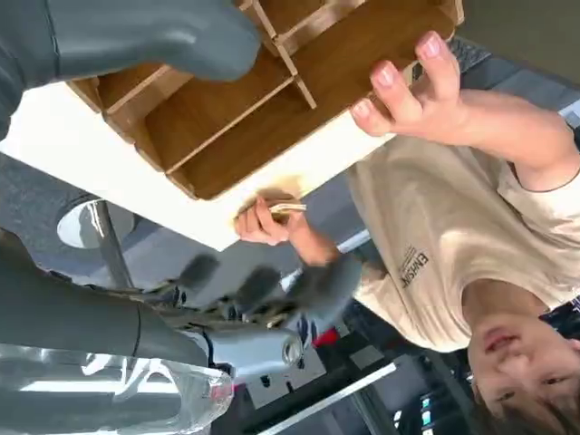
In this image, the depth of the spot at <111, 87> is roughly 214 millimeters.
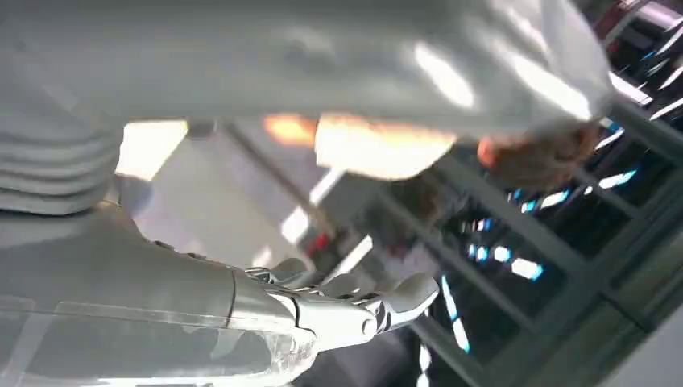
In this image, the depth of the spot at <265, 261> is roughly 985 millimeters.
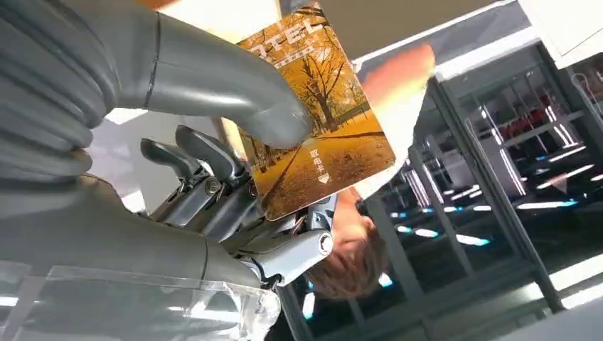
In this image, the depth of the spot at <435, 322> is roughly 3030 millimeters.
